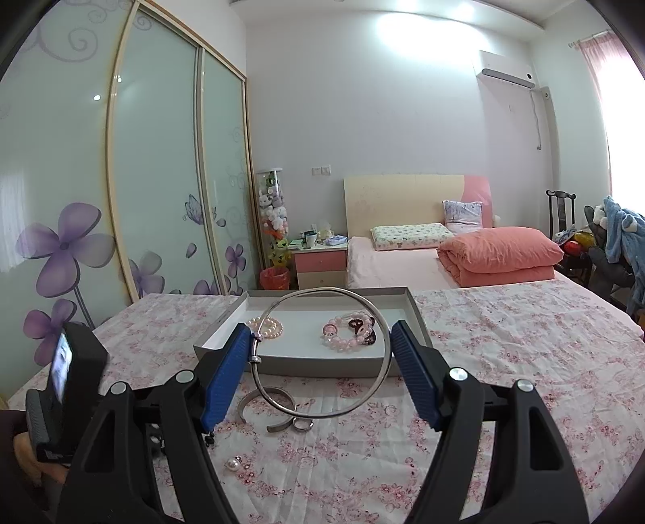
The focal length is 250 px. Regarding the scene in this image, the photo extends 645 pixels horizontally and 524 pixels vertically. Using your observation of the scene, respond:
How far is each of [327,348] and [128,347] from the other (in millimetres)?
377

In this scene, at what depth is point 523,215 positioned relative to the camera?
207.6 cm

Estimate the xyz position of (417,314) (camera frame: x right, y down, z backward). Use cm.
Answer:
(14.8, 8.2, -36.4)

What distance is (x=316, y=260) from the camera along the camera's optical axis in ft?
6.85

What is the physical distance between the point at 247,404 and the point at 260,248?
230.2 cm

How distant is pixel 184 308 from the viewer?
1.664 ft

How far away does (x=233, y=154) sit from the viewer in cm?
190.1

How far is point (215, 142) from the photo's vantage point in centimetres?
160.8

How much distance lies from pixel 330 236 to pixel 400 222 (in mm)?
663

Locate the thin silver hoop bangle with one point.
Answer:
(322, 410)

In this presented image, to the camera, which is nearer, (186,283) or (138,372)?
(138,372)

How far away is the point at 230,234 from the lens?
1.85m

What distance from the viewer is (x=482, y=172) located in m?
2.03

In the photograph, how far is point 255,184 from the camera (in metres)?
2.26

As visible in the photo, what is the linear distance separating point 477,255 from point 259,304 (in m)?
1.05

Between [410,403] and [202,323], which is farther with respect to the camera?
[202,323]

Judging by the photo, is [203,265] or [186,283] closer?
[186,283]

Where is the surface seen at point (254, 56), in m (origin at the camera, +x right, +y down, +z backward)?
(-0.724, -2.195, -1.907)
